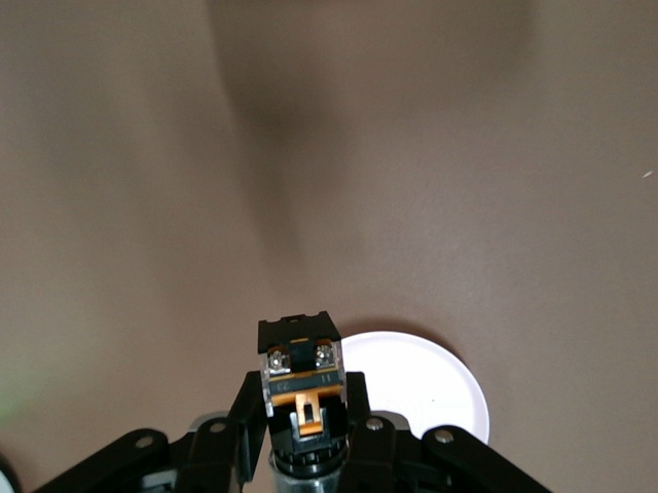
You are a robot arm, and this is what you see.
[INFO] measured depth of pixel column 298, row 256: 36 centimeters
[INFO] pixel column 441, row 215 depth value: 34 centimeters
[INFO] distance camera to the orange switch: 13 centimeters
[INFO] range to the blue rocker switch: not visible
